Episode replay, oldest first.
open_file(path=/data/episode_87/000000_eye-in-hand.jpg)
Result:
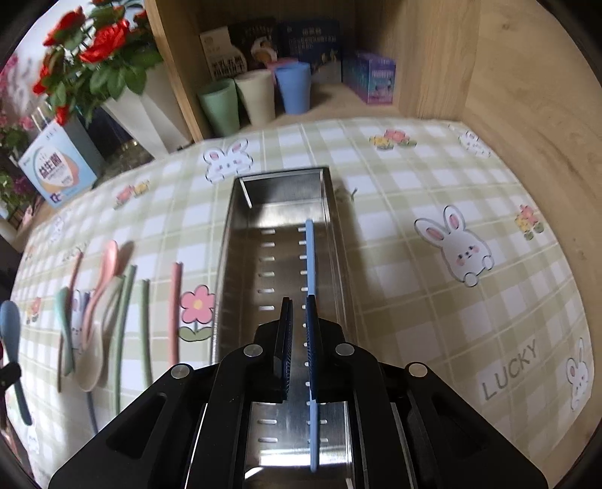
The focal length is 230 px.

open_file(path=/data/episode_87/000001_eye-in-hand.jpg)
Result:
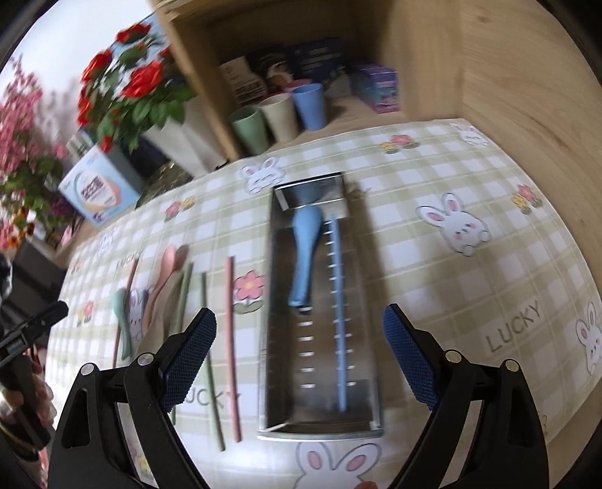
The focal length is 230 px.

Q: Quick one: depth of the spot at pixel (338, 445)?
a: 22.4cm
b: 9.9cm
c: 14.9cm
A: c
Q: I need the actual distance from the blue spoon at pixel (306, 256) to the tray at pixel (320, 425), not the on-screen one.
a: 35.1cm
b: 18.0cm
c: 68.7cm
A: b
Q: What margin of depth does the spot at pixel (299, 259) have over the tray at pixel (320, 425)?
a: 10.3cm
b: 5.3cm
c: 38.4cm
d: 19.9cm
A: a
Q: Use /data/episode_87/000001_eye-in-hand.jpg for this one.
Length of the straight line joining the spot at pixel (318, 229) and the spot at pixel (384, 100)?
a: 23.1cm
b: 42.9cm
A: b
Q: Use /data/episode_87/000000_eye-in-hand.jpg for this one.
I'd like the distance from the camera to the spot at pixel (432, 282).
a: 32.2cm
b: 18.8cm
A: b
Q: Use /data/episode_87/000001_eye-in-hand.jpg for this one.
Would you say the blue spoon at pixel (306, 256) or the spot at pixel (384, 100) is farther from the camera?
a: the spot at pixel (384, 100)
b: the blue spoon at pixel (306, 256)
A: a
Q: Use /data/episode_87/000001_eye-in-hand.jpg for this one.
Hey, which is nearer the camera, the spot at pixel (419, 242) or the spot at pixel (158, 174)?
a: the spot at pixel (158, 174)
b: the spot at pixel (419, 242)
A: b
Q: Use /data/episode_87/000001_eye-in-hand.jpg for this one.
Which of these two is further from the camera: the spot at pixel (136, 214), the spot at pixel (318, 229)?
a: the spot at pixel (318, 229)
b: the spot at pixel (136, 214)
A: b
